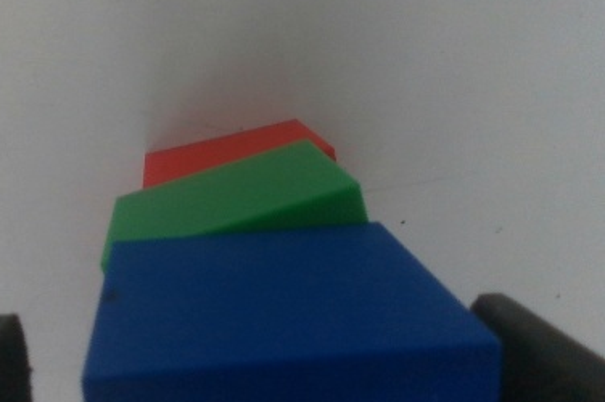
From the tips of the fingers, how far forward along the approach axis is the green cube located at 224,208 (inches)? 1.8
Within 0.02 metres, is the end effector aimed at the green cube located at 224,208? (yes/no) yes
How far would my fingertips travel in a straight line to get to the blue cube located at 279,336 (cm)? 1.5
